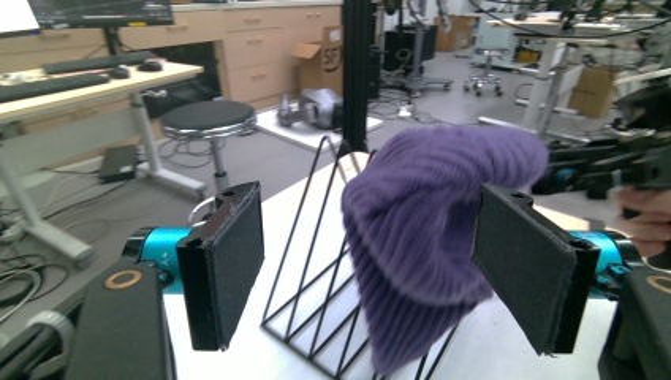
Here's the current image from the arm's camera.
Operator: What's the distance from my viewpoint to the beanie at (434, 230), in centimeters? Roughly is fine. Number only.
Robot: 15
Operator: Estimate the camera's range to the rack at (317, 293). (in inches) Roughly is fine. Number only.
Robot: 15
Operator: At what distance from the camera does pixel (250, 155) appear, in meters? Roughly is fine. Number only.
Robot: 2.17
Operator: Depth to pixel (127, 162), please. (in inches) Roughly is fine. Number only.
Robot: 79
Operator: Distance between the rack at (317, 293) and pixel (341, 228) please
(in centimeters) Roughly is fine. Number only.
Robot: 13
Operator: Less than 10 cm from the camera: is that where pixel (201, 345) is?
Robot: yes
